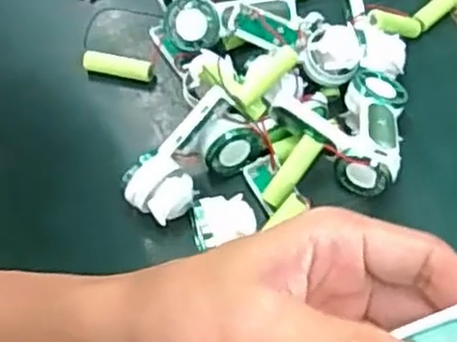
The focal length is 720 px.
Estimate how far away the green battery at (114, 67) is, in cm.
52.8
